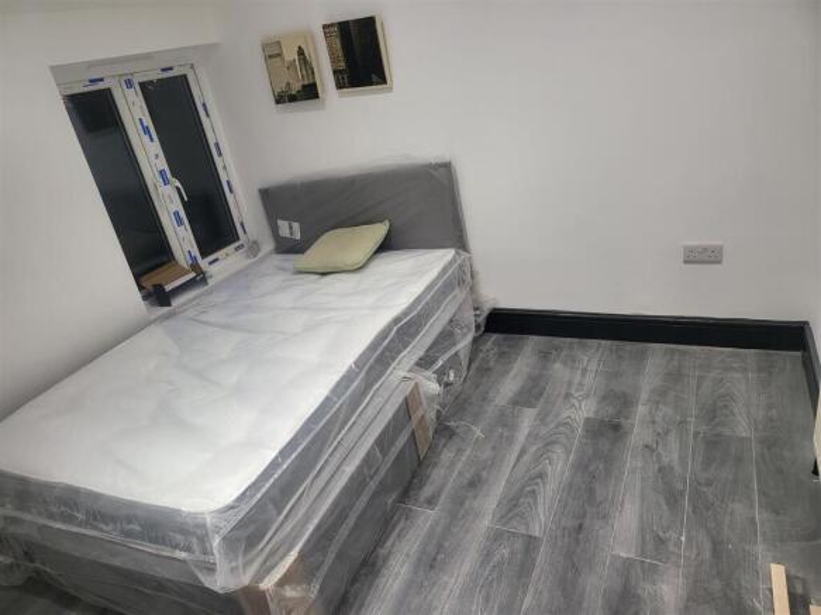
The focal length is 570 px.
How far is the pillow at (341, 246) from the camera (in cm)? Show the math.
Endpoints: (294, 268), (389, 222)
Physical size: about 53.3 cm
Size in the image = sqrt((389 - 294)^2 + (268 - 222)^2) = 106 px
Distance from the camera = focal length * physical size / size in the image = 570 * 53.3 / 106 = 286.6 cm
